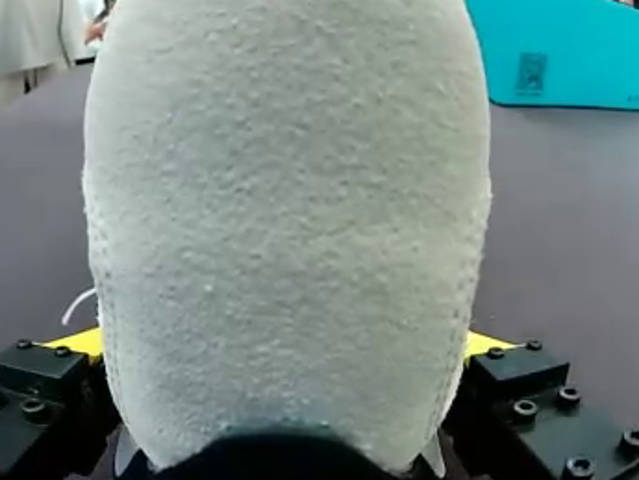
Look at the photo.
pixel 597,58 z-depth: 343 millimeters
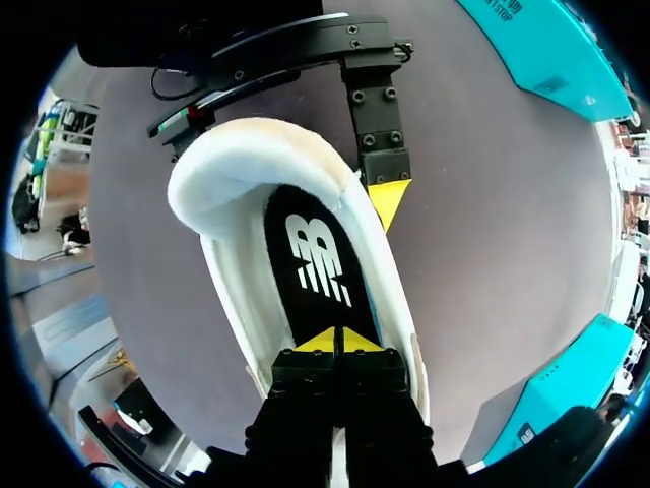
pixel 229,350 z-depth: 177 millimeters
